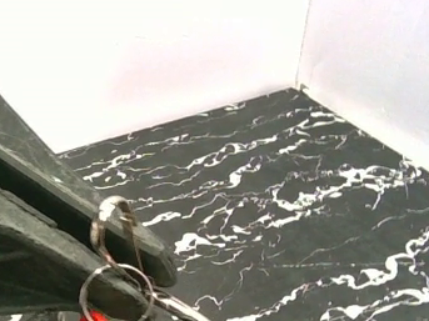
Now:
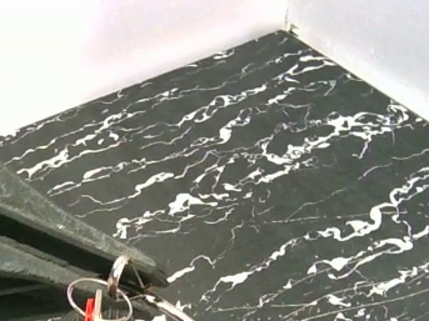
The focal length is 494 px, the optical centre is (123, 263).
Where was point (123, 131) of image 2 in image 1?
[131, 171]
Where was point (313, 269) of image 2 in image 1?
[326, 315]
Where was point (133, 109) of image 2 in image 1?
[142, 151]
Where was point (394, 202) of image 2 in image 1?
[410, 253]
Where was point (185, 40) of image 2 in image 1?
[197, 91]
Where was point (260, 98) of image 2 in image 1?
[271, 147]
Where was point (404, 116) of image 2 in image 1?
[417, 172]
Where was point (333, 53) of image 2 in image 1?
[343, 110]
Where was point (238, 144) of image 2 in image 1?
[248, 189]
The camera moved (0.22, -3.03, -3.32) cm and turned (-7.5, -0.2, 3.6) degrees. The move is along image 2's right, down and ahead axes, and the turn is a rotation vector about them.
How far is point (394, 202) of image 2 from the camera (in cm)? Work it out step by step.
Match in image 1: (410, 253)
Lens distortion: small
Without the rotation = (410, 253) rotated by (7.5, 0.2, -3.6) degrees = (413, 169)
Disparity in y = 169 - 202 = -33 px
Pixels from centre = 169 - 263 = -94 px
Depth = (focal length × move down - pixels from centre × move ahead) / disparity = (494 × (-3.03) - (-94) × (-3.32)) / (-33) = (-1496.82 - 312.08) / (-33) = -1808.9 / (-33) = 54.8 cm
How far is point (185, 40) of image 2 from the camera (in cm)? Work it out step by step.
Match in image 1: (197, 91)
Lens distortion: small
Without the rotation = (197, 91) rotated by (7.5, 0.2, -3.6) degrees = (189, 10)
Disparity in y = 10 - 40 = -30 px
Pixels from centre = 10 - 263 = -253 px
Depth = (focal length × move down - pixels from centre × move ahead) / disparity = (494 × (-3.03) - (-253) × (-3.32)) / (-30) = (-1496.82 - 839.96) / (-30) = -2336.78 / (-30) = 77.9 cm
